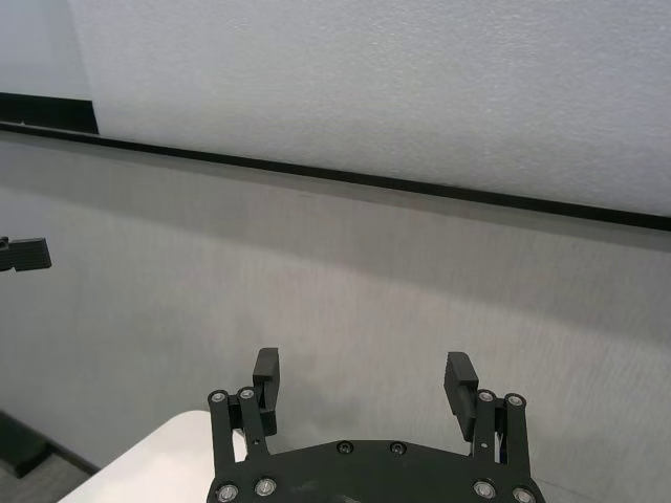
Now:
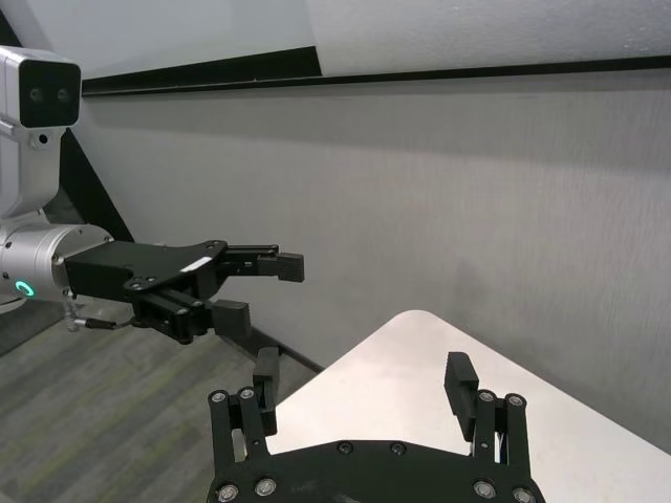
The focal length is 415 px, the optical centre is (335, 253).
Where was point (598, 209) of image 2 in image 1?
[370, 312]
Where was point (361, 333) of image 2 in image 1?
[147, 429]
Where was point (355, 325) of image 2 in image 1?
[141, 419]
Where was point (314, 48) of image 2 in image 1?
[90, 103]
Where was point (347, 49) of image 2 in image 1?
[127, 113]
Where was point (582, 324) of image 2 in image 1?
[363, 424]
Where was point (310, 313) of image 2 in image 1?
[88, 404]
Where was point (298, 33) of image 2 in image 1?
[72, 82]
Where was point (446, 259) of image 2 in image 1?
[234, 350]
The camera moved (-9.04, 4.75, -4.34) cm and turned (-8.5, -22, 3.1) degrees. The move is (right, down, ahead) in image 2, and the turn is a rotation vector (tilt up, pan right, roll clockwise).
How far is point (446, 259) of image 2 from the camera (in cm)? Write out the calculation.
Match in image 1: (234, 350)
Lens distortion: small
Without the rotation = (234, 350) rotated by (8.5, 22, -3.1) degrees = (400, 286)
Disparity in x = 400 - 446 = -46 px
Pixels from centre = 400 - 335 = 65 px
Depth = (focal length * move right - pixels from centre * move ahead) / disparity = (415 * (-9.04) - 65 * (-4.34)) / (-46) = (-3751.6 - (-282.1)) / (-46) = -3469.5 / (-46) = 75.4 cm
